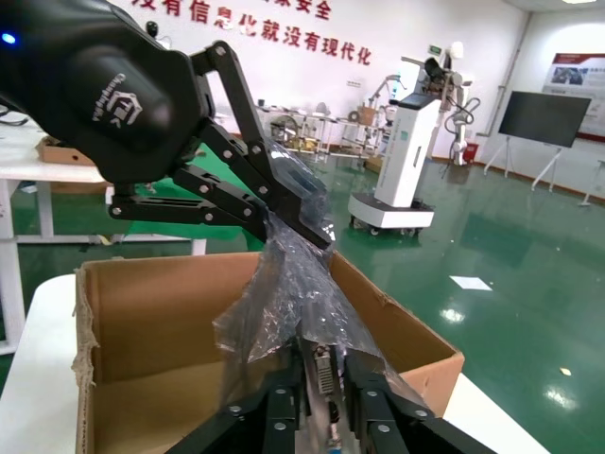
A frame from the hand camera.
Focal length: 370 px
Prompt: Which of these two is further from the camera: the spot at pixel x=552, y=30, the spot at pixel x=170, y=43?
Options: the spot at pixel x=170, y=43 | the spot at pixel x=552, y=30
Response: the spot at pixel x=552, y=30

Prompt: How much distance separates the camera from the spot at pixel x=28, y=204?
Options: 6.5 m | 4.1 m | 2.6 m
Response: 2.6 m

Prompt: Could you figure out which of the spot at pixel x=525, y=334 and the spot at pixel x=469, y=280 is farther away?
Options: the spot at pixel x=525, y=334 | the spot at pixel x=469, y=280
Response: the spot at pixel x=469, y=280

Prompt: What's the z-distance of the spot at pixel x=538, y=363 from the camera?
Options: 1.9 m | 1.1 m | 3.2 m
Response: 1.9 m

